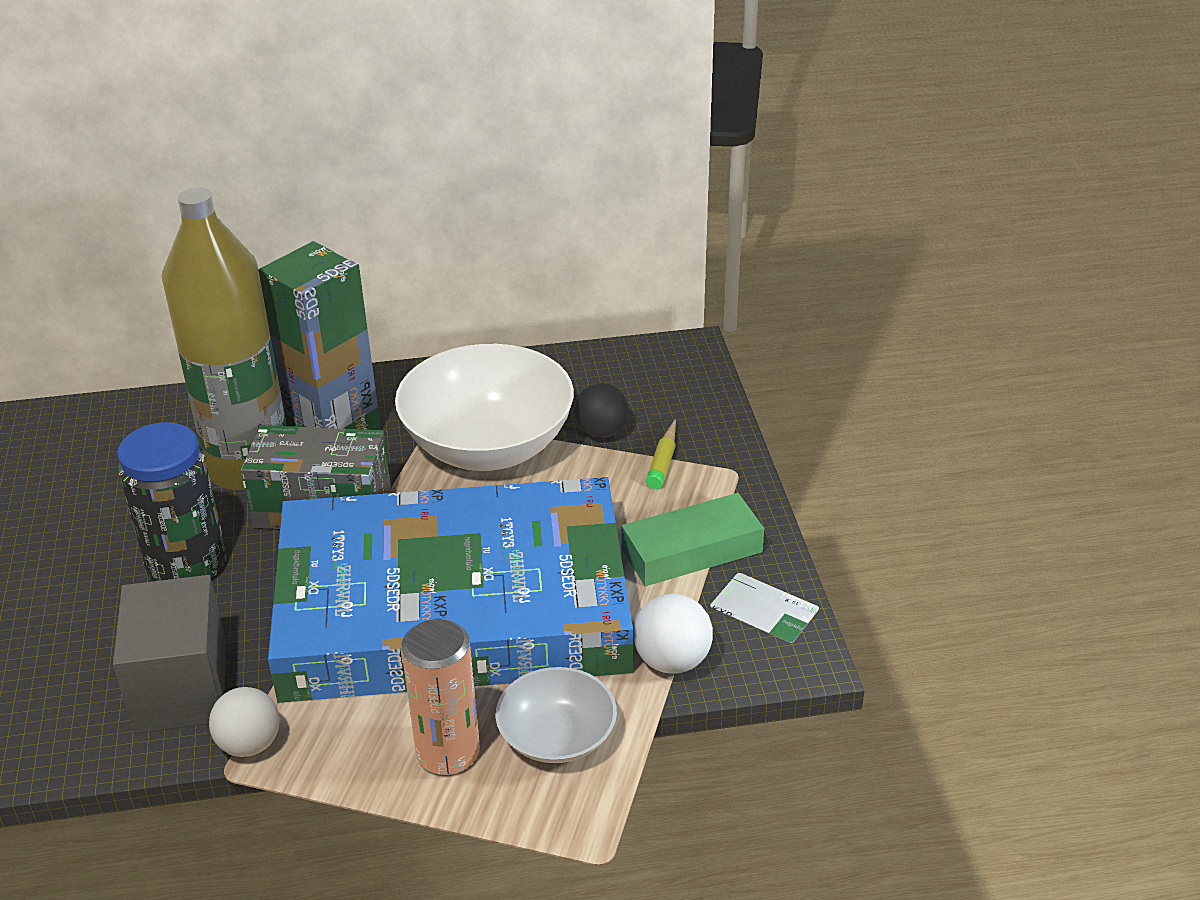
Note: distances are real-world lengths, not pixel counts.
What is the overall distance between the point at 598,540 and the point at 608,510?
0.138 feet

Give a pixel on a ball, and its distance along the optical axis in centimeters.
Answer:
(673, 633), 129.6 centimeters

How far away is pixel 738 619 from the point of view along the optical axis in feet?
4.569

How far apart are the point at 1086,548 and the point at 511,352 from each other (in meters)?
1.451

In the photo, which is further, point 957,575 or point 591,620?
point 957,575

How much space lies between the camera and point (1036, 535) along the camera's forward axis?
8.913 feet

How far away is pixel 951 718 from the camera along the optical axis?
2.391 m

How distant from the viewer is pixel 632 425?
1618 mm

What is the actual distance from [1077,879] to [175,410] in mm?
1395

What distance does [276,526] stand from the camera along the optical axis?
1492mm

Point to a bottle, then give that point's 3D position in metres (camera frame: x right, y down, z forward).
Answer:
(221,337), at (-0.352, -0.105, 1.430)

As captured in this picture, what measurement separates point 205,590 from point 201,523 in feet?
0.346

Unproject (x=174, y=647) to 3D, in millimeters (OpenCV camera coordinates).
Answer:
(-349, 162, 1258)

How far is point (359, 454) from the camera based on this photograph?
146.5cm

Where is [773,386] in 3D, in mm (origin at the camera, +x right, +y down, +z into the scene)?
(347, -127, 3071)

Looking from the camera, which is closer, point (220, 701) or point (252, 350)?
point (220, 701)

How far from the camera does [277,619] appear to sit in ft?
4.333

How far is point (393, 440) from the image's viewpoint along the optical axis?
160.4 cm

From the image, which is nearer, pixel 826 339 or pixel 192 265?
pixel 192 265
